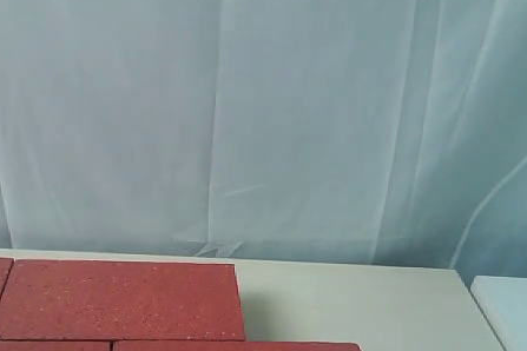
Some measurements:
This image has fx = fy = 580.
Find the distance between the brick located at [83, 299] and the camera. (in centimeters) 58.4 cm
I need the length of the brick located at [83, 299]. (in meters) 0.235 m
